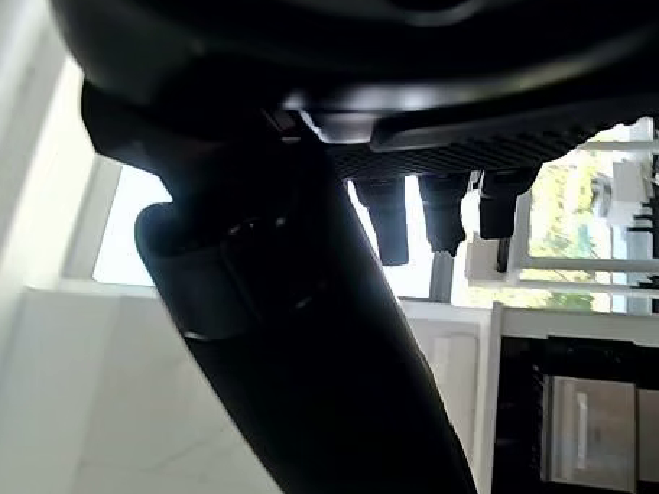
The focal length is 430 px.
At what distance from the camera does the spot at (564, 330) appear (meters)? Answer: Close to 1.333m.
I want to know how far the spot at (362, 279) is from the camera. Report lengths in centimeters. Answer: The depth is 7.8cm.
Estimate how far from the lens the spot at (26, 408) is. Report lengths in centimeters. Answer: It's 232.5cm away.
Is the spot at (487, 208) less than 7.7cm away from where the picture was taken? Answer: No.
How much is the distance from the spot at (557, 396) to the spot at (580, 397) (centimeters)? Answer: About 5.8cm, straight-line.
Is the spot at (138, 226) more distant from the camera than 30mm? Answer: Yes.
